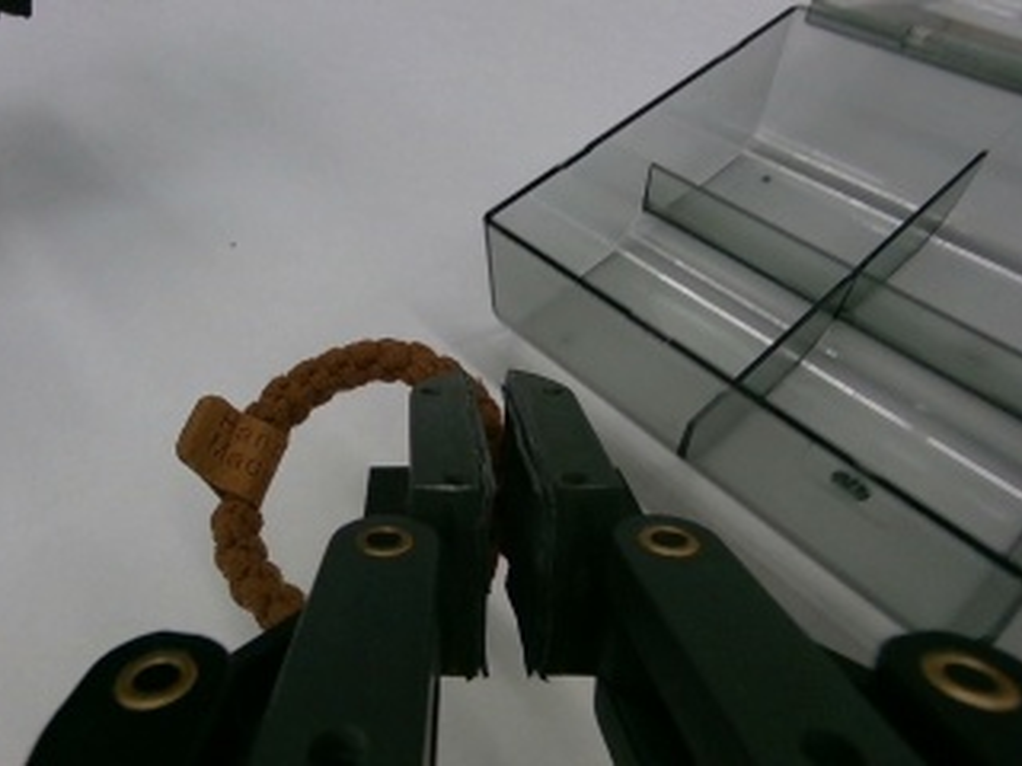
The small tan tag at pixel column 231, row 448 lies at roughly 9.6 cm from the camera.
In reality, the small tan tag at pixel column 231, row 448 is 1.4 cm wide.
